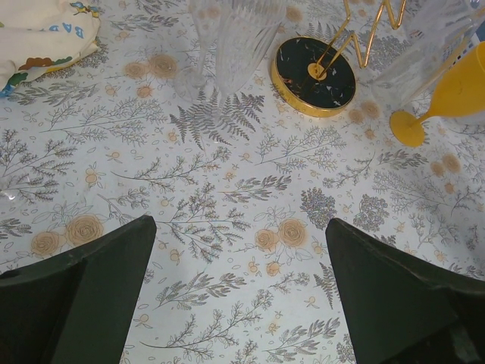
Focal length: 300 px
the yellow disc @ 410,133 length: 3.0 inches
more remote of the yellow goblet @ 458,95 and the yellow disc @ 410,133: the yellow disc
the patterned cloth @ 239,290 distance to camera: 14.3 inches
